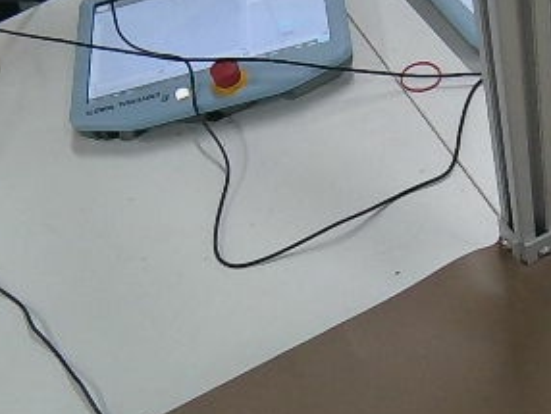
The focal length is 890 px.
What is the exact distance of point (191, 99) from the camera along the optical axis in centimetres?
90.8

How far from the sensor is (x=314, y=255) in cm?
78.4

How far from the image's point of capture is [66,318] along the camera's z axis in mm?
819

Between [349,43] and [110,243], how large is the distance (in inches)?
11.94

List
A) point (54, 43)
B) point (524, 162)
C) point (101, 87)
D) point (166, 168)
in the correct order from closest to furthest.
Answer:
point (524, 162) → point (166, 168) → point (101, 87) → point (54, 43)

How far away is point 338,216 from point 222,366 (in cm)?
17.3

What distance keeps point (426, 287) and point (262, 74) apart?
36.9 cm

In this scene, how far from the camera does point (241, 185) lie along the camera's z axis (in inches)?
33.85

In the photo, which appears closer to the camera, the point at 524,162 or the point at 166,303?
the point at 524,162

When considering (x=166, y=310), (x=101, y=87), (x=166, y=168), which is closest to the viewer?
(x=166, y=310)

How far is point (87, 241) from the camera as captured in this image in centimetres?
87.1

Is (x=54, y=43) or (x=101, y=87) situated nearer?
(x=101, y=87)

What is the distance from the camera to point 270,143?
0.884m

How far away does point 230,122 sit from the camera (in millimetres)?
918

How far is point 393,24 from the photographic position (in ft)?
3.084

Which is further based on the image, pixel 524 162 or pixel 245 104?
pixel 245 104

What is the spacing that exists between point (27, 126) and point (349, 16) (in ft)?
1.190

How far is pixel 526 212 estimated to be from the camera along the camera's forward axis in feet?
1.792

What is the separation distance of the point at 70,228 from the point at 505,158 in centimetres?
50.0

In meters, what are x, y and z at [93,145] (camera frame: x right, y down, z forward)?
(-0.185, -0.062, 0.951)

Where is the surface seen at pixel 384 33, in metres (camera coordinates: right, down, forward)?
(0.113, -0.178, 0.935)

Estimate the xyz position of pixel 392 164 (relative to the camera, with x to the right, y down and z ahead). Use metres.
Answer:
(0.108, -0.039, 0.825)

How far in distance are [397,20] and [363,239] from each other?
27.9cm
